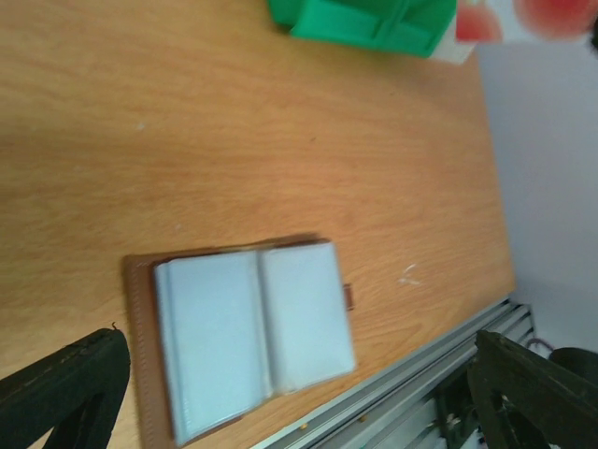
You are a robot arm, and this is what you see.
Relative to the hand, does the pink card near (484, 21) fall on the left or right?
Easy: right.
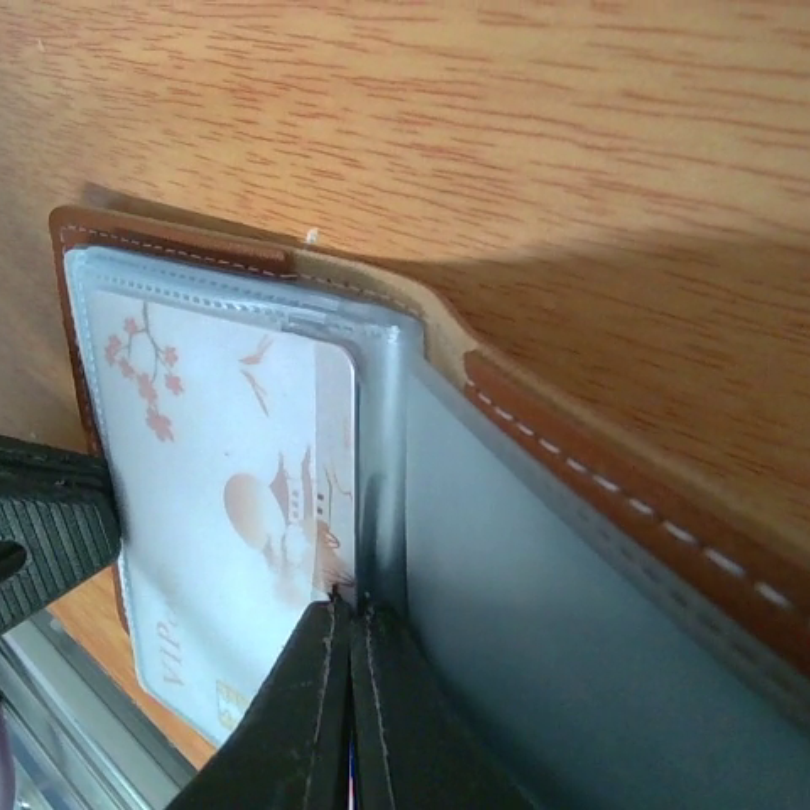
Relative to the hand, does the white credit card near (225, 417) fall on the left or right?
Easy: left.
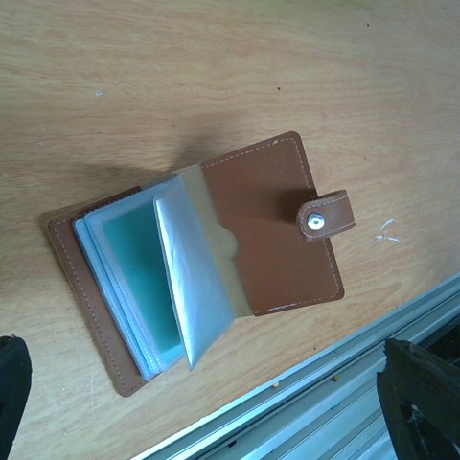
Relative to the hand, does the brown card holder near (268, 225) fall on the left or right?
Easy: right.
